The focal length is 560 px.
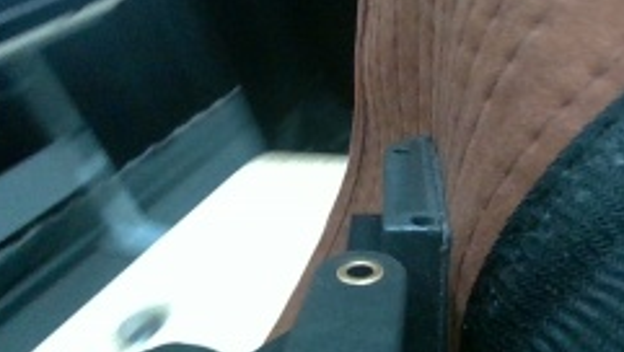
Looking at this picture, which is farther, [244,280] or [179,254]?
[179,254]

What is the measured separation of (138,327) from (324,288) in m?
0.456

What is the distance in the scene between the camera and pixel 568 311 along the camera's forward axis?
6.1 cm

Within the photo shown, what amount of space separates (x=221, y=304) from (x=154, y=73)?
5.807 feet

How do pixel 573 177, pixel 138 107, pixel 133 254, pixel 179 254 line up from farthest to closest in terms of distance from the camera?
pixel 138 107 → pixel 133 254 → pixel 179 254 → pixel 573 177

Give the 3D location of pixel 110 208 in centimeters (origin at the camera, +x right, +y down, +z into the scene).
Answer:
(-65.6, 10.6, 196.9)

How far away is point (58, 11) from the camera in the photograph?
1.390 metres

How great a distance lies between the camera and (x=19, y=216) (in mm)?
1723

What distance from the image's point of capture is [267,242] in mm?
532

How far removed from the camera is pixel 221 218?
0.600 metres

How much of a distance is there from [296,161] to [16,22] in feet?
3.275

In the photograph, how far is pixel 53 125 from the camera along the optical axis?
5.925 ft

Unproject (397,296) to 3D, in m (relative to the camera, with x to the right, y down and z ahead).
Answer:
(0.011, 0.016, 0.072)

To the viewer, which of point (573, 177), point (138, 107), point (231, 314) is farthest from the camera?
point (138, 107)

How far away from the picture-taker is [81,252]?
203.3cm

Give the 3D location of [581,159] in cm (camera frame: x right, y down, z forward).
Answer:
(3.1, -0.2, 6.2)

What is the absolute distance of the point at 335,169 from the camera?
0.604m

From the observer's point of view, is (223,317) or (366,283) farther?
(223,317)

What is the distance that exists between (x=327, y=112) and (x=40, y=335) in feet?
3.329

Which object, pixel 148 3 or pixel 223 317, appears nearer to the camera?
pixel 223 317

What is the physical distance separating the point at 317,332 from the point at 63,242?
2.258 meters

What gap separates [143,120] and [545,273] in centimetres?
223.1

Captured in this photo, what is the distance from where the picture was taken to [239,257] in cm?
52.8
